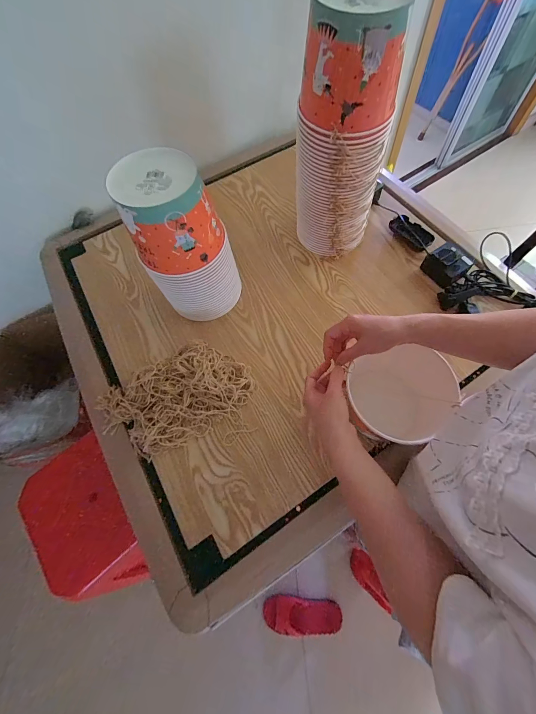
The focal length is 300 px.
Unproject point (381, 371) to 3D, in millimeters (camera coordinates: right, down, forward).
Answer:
(224, 24, 573)

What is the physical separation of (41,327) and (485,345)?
1.201 meters

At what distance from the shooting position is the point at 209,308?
2.102 ft

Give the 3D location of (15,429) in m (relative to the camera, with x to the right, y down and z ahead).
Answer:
(-0.645, 0.179, 0.833)

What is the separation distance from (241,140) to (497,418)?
1029 mm

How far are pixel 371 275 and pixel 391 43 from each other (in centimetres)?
40.2

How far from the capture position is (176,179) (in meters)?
0.422

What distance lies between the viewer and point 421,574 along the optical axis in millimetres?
327

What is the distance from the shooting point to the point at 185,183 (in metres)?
0.418

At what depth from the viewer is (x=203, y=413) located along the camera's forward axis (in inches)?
22.72

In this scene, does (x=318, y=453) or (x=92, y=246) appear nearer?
(x=318, y=453)

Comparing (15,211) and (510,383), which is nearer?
(510,383)

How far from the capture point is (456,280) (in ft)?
2.029

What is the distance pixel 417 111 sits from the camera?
190.4 centimetres

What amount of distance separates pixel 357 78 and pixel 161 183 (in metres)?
0.307

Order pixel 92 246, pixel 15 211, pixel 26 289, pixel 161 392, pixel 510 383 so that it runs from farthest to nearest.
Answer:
1. pixel 26 289
2. pixel 15 211
3. pixel 92 246
4. pixel 161 392
5. pixel 510 383

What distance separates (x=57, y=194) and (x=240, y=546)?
1.212 metres

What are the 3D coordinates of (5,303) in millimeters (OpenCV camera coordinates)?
(-915, -196, 1091)

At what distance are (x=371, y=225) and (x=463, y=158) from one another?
178.4 cm

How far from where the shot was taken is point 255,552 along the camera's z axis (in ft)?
1.670

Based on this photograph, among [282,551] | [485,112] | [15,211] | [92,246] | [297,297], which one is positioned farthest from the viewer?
[485,112]

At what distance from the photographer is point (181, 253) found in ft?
1.553

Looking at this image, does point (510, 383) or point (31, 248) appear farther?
point (31, 248)
